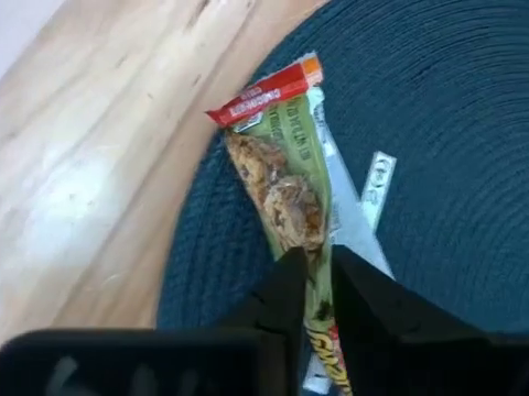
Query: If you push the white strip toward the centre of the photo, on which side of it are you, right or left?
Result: Right
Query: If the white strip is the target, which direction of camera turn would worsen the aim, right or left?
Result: Left
